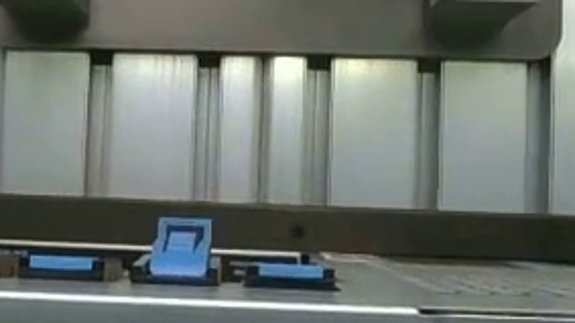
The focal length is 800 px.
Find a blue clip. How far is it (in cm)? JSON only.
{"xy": [181, 248], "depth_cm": 15.5}
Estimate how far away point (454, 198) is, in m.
0.287
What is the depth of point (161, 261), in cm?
15.1
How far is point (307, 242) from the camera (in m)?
0.270
